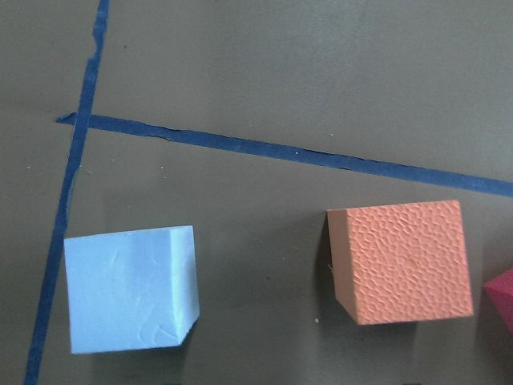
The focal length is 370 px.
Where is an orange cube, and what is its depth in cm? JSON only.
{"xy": [399, 256], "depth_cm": 19.3}
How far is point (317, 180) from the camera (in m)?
0.257
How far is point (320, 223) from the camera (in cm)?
25.5
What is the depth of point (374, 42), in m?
0.261
